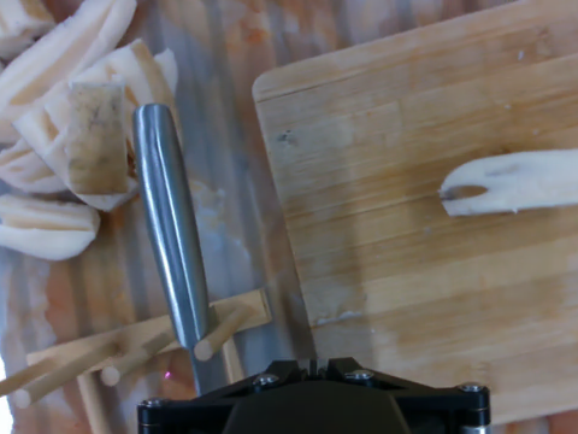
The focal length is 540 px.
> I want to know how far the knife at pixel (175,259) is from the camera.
26 cm.
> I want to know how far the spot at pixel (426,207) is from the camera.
32 cm.
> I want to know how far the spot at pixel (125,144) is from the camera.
30 cm.
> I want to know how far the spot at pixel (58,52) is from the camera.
35 cm.
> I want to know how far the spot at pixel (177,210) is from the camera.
26 cm.
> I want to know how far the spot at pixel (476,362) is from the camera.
31 cm.
